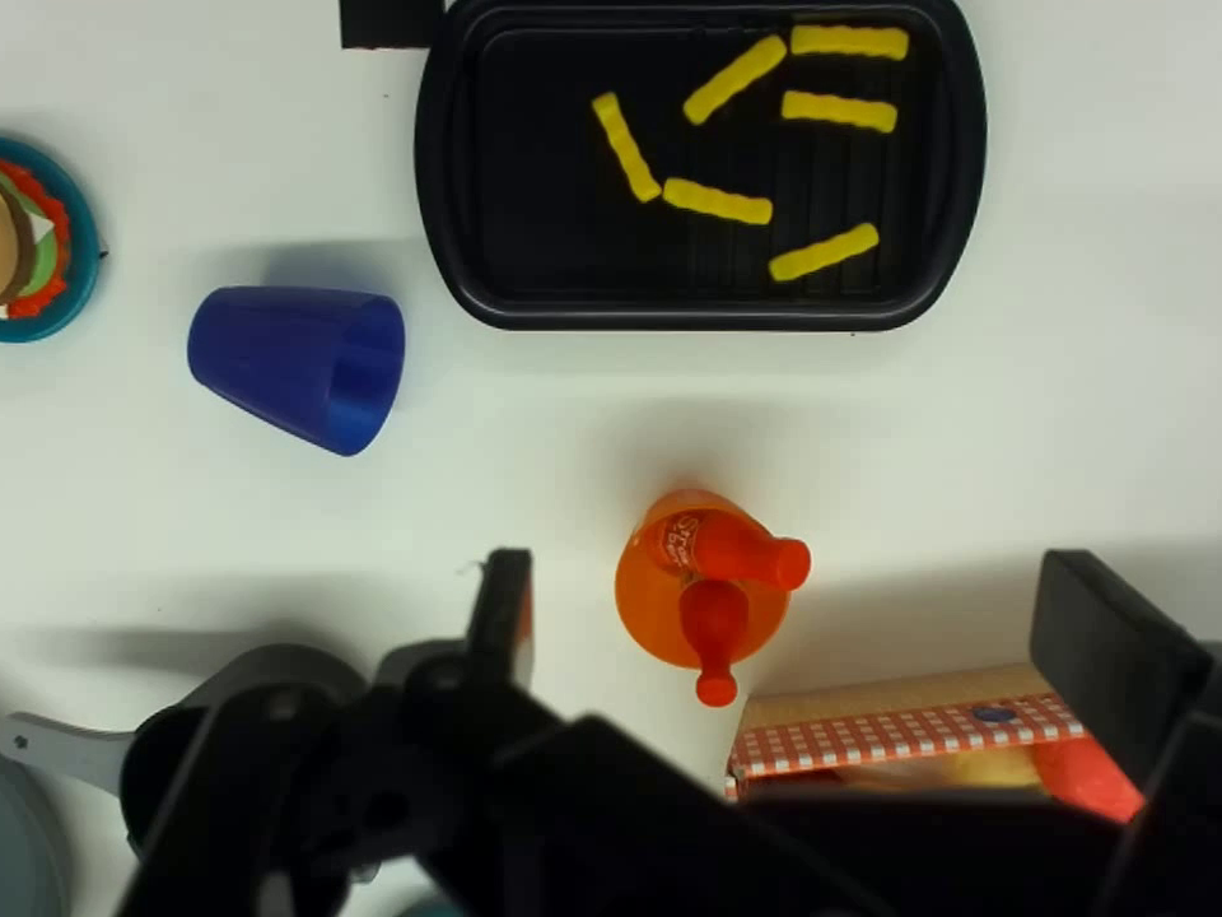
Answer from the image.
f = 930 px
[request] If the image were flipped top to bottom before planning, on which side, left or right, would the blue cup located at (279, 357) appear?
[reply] left
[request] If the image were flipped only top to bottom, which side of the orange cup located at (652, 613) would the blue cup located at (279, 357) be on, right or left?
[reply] left
